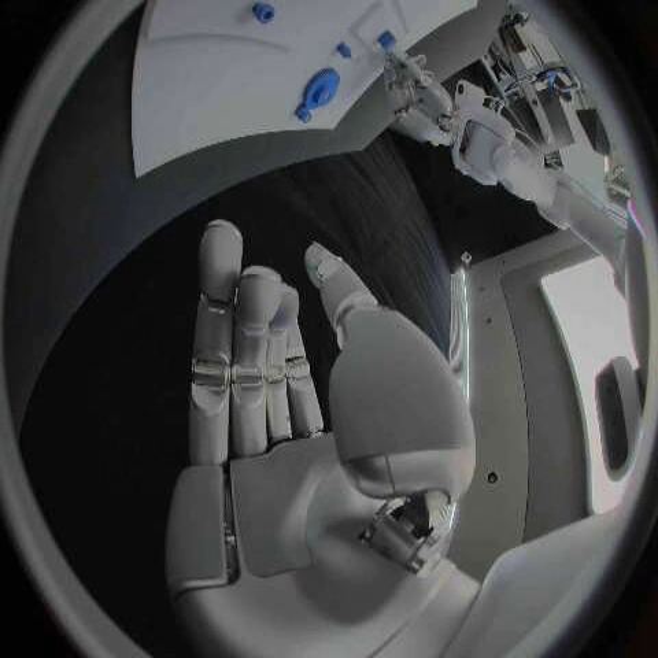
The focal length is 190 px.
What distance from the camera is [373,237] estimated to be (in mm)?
1236

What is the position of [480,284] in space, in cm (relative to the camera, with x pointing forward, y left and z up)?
(233.8, -256.2, 57.6)

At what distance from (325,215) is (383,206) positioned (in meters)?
0.763

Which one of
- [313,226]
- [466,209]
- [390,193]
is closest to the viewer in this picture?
[313,226]

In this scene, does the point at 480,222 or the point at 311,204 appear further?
the point at 480,222

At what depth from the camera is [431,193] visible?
2.328 m

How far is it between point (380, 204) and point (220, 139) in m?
1.508

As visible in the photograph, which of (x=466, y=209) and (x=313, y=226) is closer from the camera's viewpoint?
(x=313, y=226)

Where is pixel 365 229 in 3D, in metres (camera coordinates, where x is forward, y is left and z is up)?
(1.178, -0.285, 0.542)

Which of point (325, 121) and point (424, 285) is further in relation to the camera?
point (424, 285)

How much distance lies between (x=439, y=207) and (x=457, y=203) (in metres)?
0.312

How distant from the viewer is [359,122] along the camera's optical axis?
0.382m

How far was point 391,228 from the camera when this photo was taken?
1456 mm

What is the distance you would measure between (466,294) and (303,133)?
3.255 meters

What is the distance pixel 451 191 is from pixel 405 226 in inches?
60.93

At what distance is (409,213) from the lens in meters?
1.811

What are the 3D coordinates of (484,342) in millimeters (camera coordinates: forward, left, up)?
(1928, -2173, -147)

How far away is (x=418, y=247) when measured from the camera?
1878mm

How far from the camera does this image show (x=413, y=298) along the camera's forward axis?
1615 millimetres

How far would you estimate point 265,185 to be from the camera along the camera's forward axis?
70.7cm

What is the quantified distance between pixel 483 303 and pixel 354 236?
2483mm

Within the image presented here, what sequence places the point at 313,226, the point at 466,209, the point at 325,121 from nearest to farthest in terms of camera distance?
1. the point at 325,121
2. the point at 313,226
3. the point at 466,209

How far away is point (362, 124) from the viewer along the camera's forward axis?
0.401 m
